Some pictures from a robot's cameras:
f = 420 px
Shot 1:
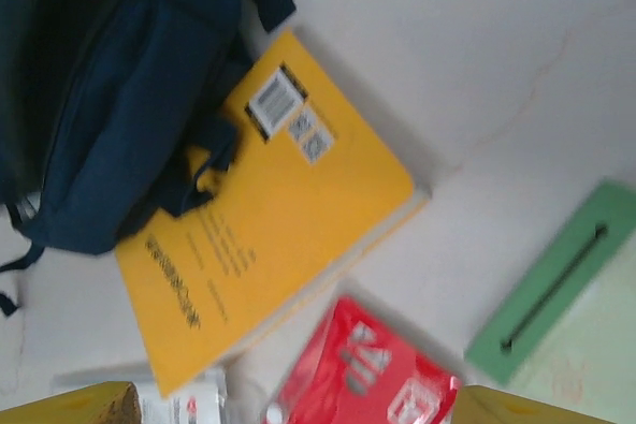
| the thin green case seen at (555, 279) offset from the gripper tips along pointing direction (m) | 0.076 |
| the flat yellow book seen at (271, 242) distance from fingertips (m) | 0.157 |
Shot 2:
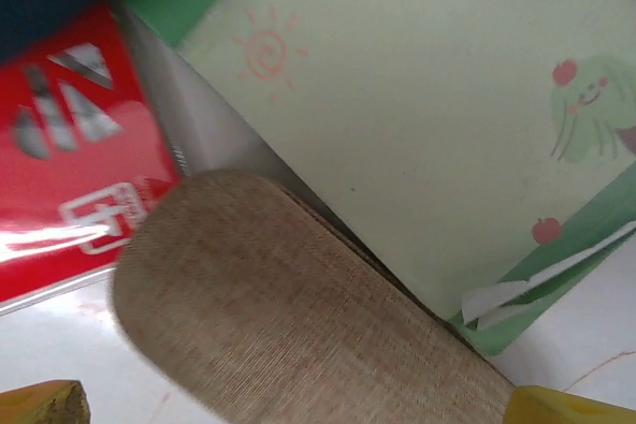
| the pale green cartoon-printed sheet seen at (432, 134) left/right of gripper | right |
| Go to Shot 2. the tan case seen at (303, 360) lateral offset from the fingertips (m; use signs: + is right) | 0.002 |
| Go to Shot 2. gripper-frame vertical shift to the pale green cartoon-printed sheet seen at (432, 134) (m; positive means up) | 0.050 |
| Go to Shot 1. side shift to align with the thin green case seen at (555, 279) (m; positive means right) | 0.103 |
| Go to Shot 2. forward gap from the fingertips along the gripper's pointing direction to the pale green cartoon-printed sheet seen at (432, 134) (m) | 0.046 |
